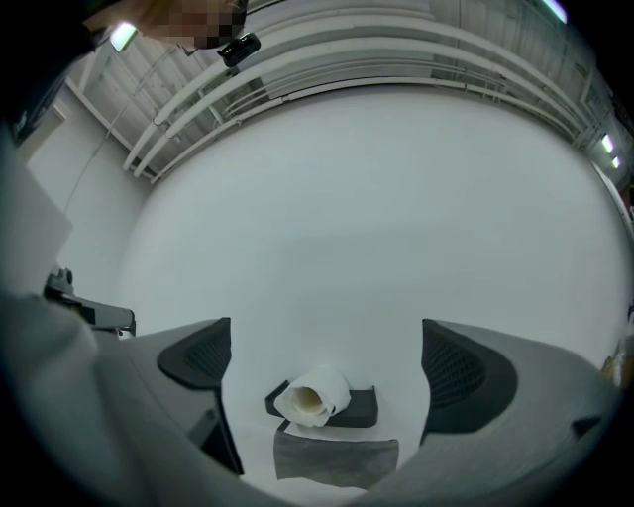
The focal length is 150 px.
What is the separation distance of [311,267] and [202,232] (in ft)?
1.608

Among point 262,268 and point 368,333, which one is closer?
point 368,333

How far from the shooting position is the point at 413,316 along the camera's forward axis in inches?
9.42

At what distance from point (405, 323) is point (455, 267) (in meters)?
0.160

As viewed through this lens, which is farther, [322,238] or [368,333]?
[322,238]

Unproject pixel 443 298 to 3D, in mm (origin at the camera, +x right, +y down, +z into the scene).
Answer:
(245, 95, 235)

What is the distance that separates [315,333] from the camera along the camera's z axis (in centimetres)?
27.1

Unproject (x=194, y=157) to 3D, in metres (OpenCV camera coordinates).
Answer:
(-1.151, -0.862, 1.020)

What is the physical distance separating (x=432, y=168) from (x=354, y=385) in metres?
0.589

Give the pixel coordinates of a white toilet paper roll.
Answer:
[311,396]

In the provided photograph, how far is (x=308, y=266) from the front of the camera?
0.330 metres

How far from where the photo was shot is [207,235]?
485 millimetres

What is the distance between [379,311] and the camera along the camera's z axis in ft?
0.850

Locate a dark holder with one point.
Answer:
(352, 406)

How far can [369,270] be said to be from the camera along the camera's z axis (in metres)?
0.294

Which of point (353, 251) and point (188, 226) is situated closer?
point (353, 251)

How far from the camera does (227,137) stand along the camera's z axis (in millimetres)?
934

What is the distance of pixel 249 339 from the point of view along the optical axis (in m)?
0.297

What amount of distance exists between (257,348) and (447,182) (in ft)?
2.147
